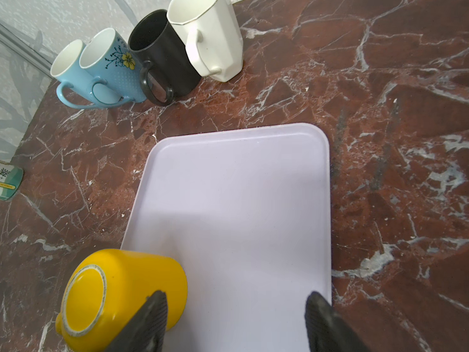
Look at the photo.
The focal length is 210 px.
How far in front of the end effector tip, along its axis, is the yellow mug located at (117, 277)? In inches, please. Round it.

3

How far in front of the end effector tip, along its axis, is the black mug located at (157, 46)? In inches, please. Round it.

12

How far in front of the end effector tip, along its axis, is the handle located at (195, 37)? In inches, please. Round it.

10

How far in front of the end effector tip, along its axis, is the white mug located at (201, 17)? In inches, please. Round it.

10

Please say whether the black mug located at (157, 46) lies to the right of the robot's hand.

no

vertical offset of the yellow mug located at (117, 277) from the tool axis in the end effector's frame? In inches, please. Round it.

down by 3

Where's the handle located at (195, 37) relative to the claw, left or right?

left

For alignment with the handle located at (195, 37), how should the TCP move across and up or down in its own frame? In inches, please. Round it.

left by 2, then up by 4

